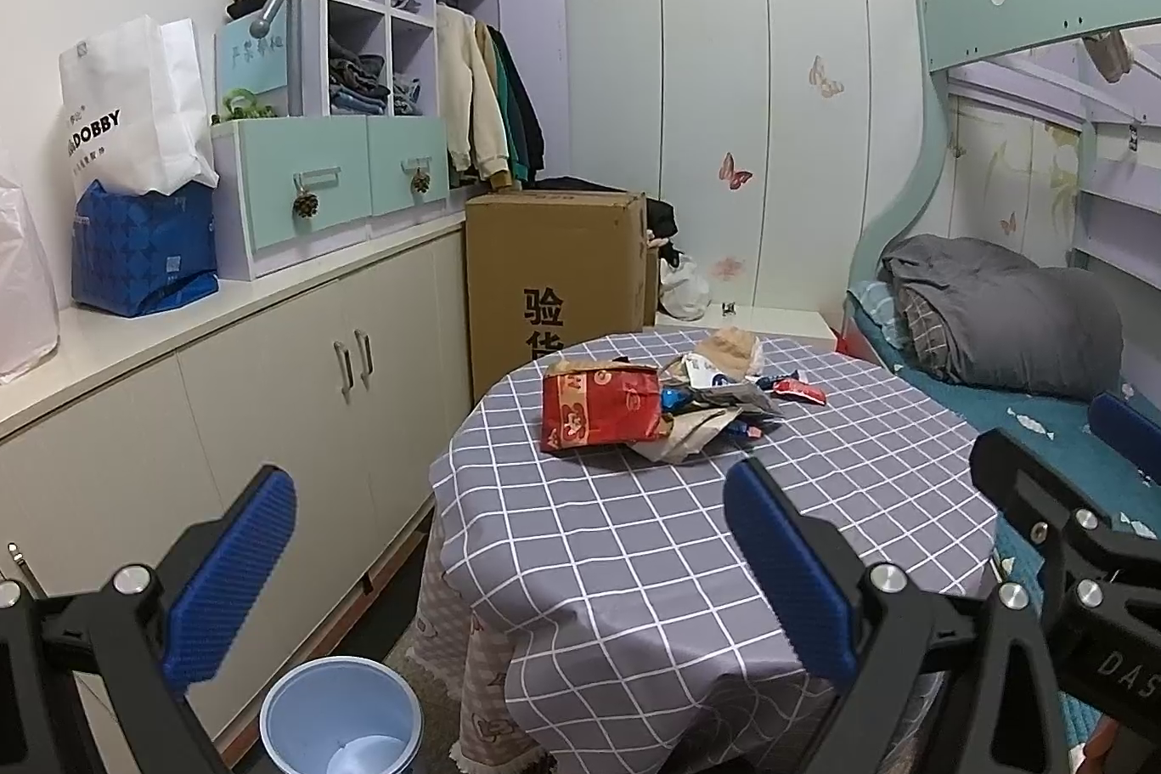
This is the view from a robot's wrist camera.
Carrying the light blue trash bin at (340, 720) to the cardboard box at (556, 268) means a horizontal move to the right in the frame.
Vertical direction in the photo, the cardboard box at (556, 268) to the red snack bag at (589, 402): down.
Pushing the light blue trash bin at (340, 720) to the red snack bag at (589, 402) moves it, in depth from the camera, closer
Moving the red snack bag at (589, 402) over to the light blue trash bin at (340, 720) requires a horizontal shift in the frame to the left.
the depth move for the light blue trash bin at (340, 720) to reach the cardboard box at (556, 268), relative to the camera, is farther
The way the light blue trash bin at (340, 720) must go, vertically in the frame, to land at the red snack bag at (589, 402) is up.
